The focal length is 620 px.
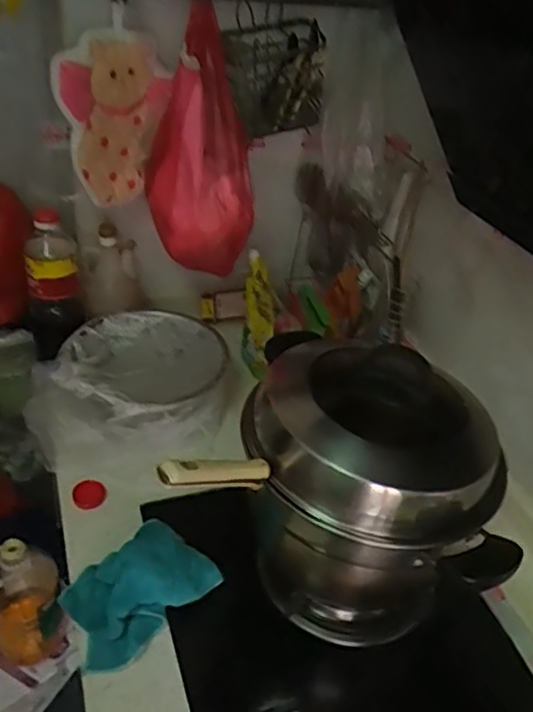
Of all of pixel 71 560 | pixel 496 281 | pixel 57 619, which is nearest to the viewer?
pixel 71 560

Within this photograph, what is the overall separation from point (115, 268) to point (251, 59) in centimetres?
38.9

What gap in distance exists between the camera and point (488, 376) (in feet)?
2.896

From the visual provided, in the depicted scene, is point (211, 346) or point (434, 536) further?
point (211, 346)

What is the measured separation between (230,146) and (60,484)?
54.7 centimetres

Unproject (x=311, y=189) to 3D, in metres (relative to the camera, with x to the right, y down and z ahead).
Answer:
(0.086, -0.318, 1.175)

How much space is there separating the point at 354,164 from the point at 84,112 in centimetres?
42.6

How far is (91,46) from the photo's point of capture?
0.846 metres

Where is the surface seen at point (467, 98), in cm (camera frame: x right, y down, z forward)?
(32.7, -41.8, 99.0)

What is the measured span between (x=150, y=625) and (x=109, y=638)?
4.5 cm

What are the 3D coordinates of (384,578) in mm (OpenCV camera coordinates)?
(116, 219, 603)

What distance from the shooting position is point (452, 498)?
570mm

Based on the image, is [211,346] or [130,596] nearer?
[130,596]

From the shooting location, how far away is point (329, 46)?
0.959 metres

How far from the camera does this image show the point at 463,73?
3.196 ft

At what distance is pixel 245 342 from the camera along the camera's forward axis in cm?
111.0

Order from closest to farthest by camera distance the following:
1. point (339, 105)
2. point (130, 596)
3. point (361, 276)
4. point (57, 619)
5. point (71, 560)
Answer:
point (130, 596) < point (71, 560) < point (339, 105) < point (361, 276) < point (57, 619)

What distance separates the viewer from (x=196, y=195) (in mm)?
919

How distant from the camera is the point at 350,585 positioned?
0.623 m

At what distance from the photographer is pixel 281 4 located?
3.107 feet

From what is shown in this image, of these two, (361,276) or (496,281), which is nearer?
(496,281)

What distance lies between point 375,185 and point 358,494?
22.39 inches

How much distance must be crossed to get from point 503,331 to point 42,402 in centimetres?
66.4
